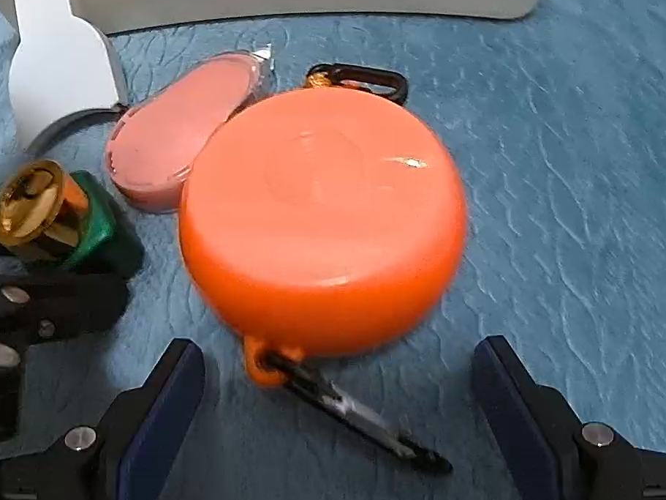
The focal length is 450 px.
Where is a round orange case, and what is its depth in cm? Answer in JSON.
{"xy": [323, 218], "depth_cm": 10.0}
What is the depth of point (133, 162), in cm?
14.3
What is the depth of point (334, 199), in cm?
10.2
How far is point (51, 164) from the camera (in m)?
0.115
